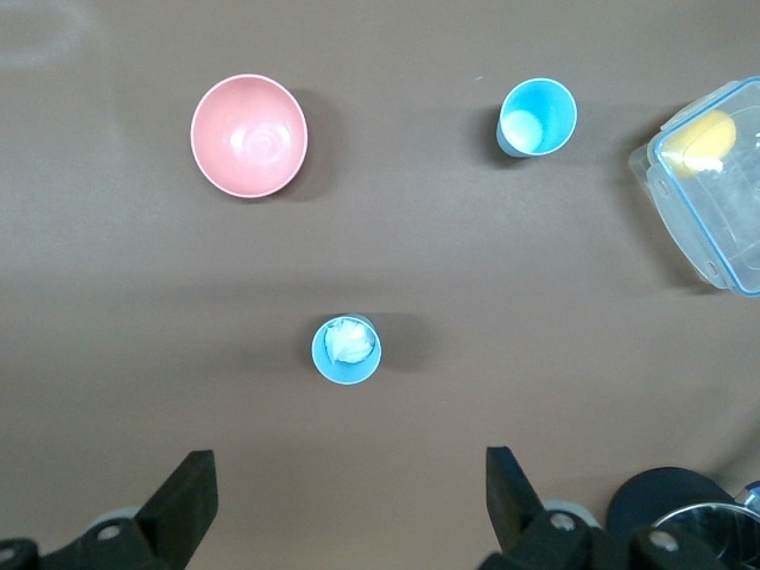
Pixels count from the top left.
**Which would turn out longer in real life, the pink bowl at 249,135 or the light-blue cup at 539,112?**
The pink bowl

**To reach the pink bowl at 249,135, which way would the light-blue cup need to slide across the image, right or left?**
Left

